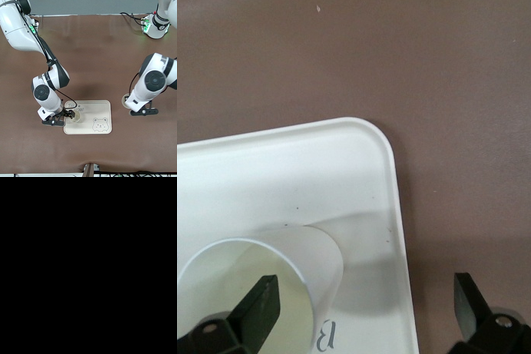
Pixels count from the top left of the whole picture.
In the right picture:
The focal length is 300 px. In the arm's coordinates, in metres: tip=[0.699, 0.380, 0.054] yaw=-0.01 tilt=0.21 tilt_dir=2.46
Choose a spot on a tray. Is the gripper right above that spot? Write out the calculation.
Tray: pixel (292, 170)
Where the gripper would land: (382, 253)
Offset right in the image ≈ -0.069 m
Offset up in the image ≈ 0.062 m
Image right, in the arm's axes = (cos(yaw), sin(yaw)) = (cos(-0.01), sin(-0.01)) = (1.000, -0.010)
Image up, in the arm's axes = (-sin(yaw), cos(yaw)) = (0.010, 1.000)
Move = offset right × image right + offset up × image up = -0.069 × (1.000, -0.010) + 0.062 × (0.010, 1.000) = (-0.068, 0.063) m
Target = tip + move = (0.699, 0.380) + (-0.068, 0.063) = (0.631, 0.443) m
Length of the move = √((-0.068)² + 0.063²) = 0.093 m
Lined up (within 0.02 m)? 0.093 ≥ 0.02, so no
